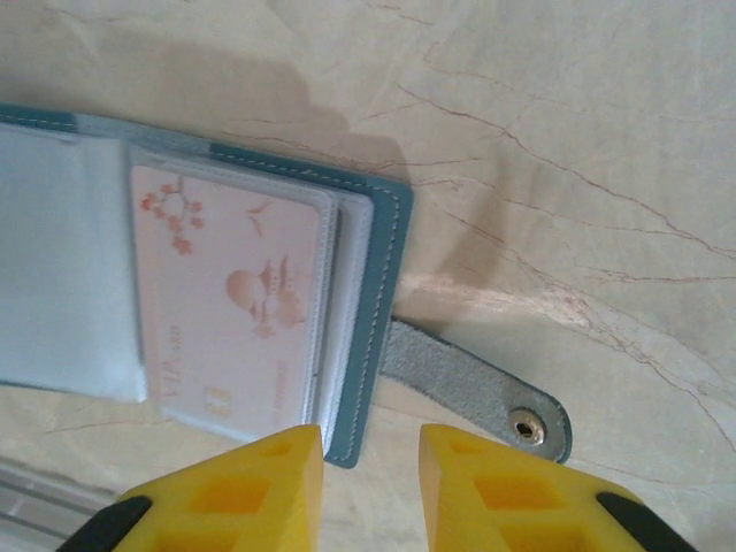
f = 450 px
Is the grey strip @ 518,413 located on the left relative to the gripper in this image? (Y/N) N
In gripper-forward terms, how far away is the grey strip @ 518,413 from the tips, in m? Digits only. 0.033
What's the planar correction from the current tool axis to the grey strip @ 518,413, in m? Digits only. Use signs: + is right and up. (0.044, -0.021)
